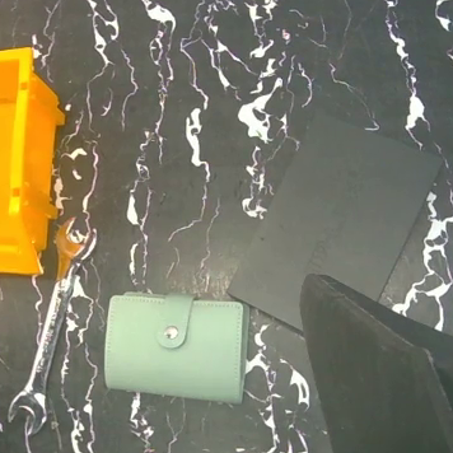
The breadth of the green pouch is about 74mm.
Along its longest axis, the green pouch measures 107mm.
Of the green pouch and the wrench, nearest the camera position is the green pouch.
